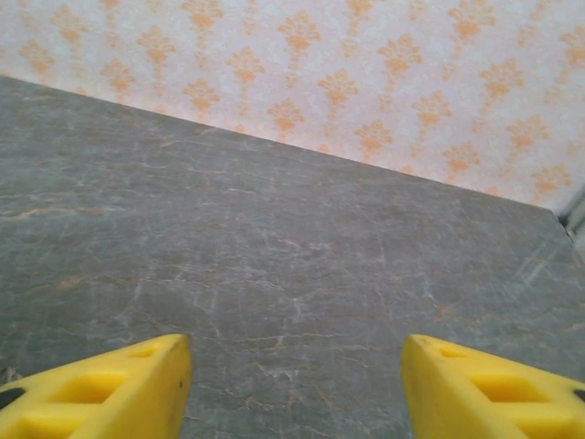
Q: In this picture, how far from the camera is the surface at (527, 111)? No need to be exact.
A: roughly 0.50 metres
Q: Depth check: which is nearer the camera, the surface at (150, 413) or the surface at (364, 231)?
A: the surface at (150, 413)
Q: how far the surface at (364, 231) from the surface at (527, 111)
No need to be exact.
A: roughly 0.31 metres
Q: For the log: distance between the surface at (399, 275) and the surface at (177, 29)? No need to be exact.
A: roughly 0.46 metres
Q: Please give distance of the surface at (526, 339) from the surface at (239, 222). No need to be exact.
A: roughly 0.32 metres
Q: Does the gap between the lens and the surface at (177, 29) exceed 0.88 metres? (yes/no)
A: no
Q: How far does the camera sit from the surface at (526, 339)? No need to be exact.
A: roughly 0.35 metres
